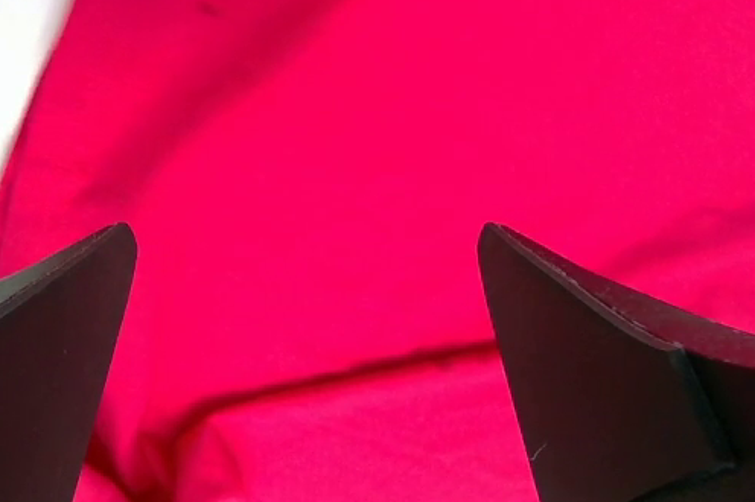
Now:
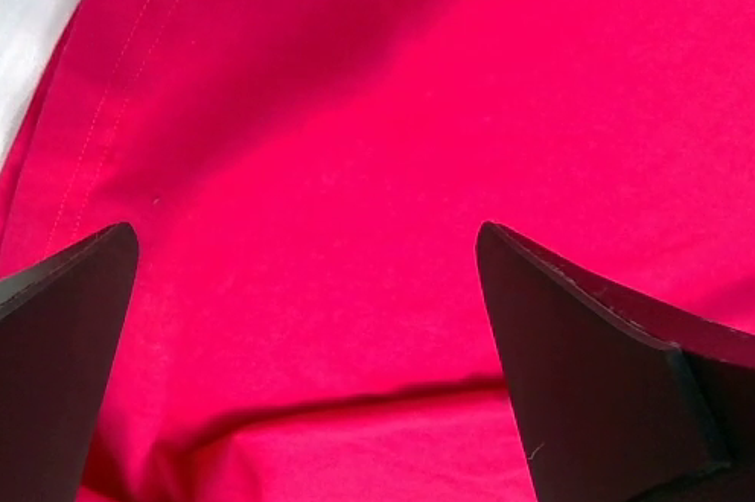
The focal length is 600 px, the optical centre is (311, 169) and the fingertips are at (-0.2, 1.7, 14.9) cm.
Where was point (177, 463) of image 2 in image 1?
[162, 450]
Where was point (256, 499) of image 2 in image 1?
[235, 478]
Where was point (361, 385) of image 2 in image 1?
[320, 364]
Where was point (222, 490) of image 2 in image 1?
[201, 465]
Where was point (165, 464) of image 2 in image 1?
[151, 451]
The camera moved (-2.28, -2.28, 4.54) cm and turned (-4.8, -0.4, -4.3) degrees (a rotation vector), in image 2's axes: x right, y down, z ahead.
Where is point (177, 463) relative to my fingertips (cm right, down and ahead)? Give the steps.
In image 1: (162, 450)
Lens distortion: small
Without the rotation = (162, 450) rotated by (4.8, 0.4, 4.3) degrees = (153, 379)
Disparity in y = 379 - 463 = -84 px
Pixels from centre = 379 - 169 = 210 px
Depth = (focal length * move down - pixels from centre * move ahead) / disparity = (600 * (-2.28) - 210 * 4.54) / (-84) = (-1368 - 953.4) / (-84) = -2321.4 / (-84) = 27.6 cm
Right of the camera ~ -6.2 cm
Down from the camera ~ 13.7 cm
Offset = (right, down, depth) - fingertips = (-6.2, 13.7, 27.6) - (-0.2, 1.7, 14.9) = (-6.0, 12.0, 12.7) cm
Would closing now pinch that exact spot? no
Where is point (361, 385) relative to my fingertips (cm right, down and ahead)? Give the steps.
In image 1: (320, 364)
Lens distortion: small
Without the rotation = (320, 364) rotated by (4.8, 0.4, 4.3) degrees = (311, 310)
Disparity in y = 310 - 385 = -75 px
Pixels from centre = 310 - 169 = 141 px
Depth = (focal length * move down - pixels from centre * move ahead) / disparity = (600 * (-2.28) - 141 * 4.54) / (-75) = (-1368 - 640.14) / (-75) = -2008.14 / (-75) = 26.8 cm
Right of the camera = (x - centre x) * depth / focal length = (361 - 311) * 26.8 / 600 = 2.2 cm
Down from the camera = (y - centre y) * depth / focal length = (385 - 169) * 26.8 / 600 = 9.6 cm
Offset = (right, down, depth) - fingertips = (2.2, 9.6, 26.8) - (-0.2, 1.7, 14.9) = (2.4, 7.9, 11.9) cm
Would closing now pinch that exact spot? no
